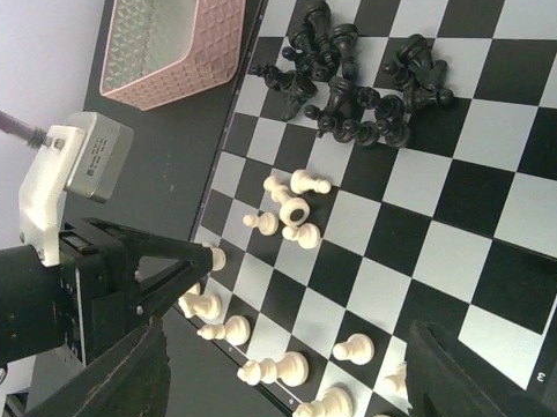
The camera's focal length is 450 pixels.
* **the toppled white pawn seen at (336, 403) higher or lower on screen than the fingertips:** lower
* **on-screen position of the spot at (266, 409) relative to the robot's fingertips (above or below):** below
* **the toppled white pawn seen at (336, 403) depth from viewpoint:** 0.238 meters
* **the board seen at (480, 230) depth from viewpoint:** 0.212 meters
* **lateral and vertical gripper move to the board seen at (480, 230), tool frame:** 0.092 meters right, then 0.037 meters down
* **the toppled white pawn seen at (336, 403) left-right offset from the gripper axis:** 0.029 meters right
